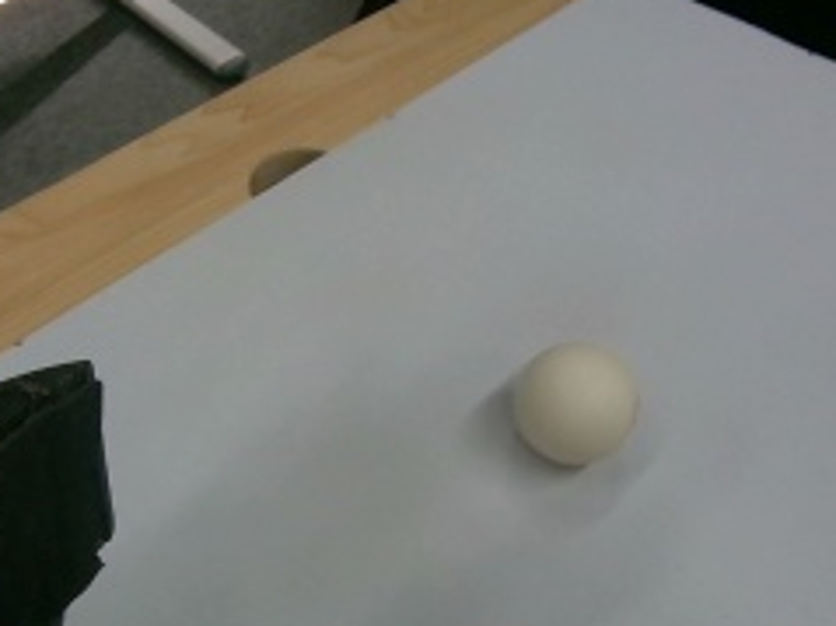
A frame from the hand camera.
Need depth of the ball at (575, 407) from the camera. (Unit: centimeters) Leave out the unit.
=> 23.6
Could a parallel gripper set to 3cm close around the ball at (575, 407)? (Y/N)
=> N
